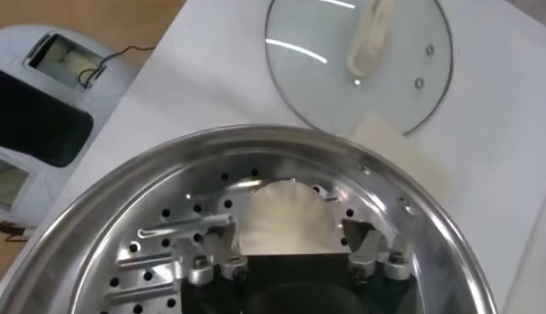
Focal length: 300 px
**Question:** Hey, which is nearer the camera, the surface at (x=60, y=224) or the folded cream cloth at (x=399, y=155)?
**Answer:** Pretty sure it's the surface at (x=60, y=224).

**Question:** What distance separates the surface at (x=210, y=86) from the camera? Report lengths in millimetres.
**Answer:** About 397 millimetres from the camera.

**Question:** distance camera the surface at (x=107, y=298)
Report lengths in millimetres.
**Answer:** Around 249 millimetres.

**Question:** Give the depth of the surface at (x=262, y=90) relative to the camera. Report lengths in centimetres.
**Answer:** It's 41 centimetres away.

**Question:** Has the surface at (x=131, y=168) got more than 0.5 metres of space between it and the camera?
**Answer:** no

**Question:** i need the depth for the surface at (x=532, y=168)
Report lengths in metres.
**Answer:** About 0.44 metres.

